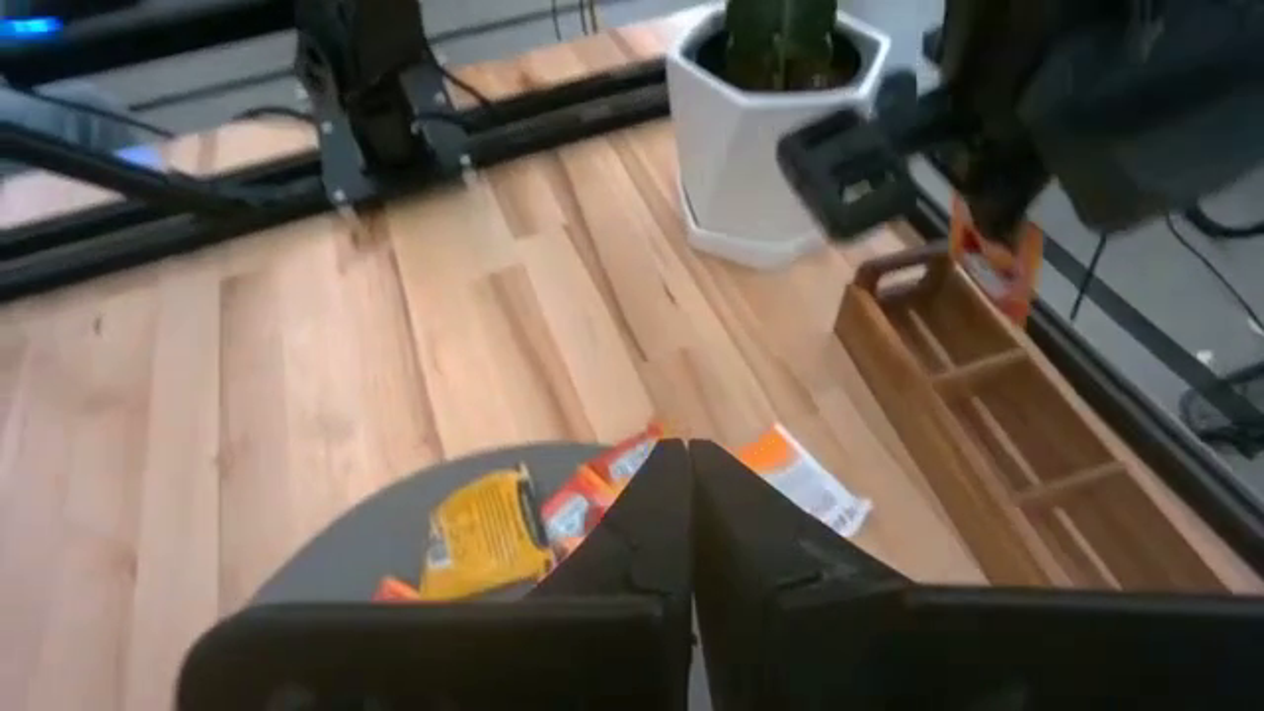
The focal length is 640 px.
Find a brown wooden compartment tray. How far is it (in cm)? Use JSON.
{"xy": [1059, 522], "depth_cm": 34.6}
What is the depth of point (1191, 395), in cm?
122.0
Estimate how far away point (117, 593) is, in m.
0.36
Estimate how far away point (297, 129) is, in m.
0.62
